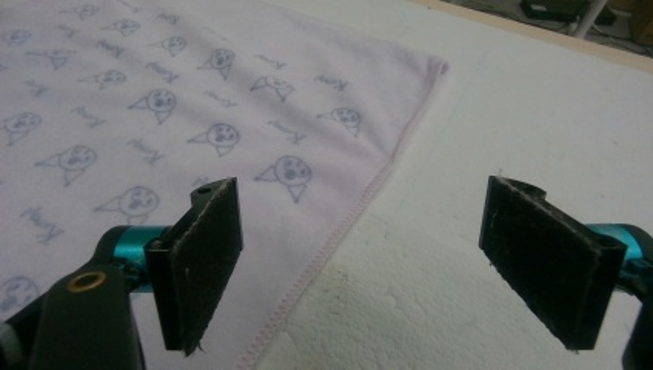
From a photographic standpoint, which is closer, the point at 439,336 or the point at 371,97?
the point at 439,336

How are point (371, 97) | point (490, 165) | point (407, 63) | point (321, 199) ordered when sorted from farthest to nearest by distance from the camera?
point (407, 63), point (371, 97), point (490, 165), point (321, 199)

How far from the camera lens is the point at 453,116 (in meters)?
0.226

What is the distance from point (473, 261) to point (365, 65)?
6.63 inches

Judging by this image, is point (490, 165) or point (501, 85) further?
point (501, 85)

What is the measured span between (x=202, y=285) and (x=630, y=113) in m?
0.301

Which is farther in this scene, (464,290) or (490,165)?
(490,165)

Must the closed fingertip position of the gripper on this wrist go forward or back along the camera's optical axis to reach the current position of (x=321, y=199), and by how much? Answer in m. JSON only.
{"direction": "forward", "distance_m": 0.066}

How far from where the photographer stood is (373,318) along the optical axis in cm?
14.0

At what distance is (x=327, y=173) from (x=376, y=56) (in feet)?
0.431

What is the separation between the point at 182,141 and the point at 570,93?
10.89 inches

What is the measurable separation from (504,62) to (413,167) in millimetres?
151

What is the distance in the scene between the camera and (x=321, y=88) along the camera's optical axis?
23.9 cm

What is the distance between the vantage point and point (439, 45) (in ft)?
0.933

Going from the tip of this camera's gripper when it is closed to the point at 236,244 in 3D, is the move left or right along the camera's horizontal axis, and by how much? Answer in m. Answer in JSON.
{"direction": "left", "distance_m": 0.036}

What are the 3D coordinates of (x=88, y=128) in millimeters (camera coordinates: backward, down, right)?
(-205, -34, -147)

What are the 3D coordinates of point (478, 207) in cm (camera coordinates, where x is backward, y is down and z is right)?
(-17.9, 1.2, 8.1)

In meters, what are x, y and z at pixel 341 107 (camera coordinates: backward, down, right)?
(-0.226, -0.052, 0.010)

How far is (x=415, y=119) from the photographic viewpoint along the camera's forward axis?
0.222 metres

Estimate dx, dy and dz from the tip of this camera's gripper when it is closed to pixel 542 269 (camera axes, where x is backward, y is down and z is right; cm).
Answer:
(3.5, 1.3, 4.1)

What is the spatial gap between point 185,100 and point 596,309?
0.763 ft

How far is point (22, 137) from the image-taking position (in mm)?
199

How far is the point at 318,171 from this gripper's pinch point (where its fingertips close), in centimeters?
8.0

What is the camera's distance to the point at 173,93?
0.756ft

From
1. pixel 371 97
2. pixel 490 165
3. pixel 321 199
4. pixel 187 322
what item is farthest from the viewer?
pixel 371 97

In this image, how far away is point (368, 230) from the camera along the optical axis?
16.7 cm

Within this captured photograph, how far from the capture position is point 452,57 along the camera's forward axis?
27.2 centimetres
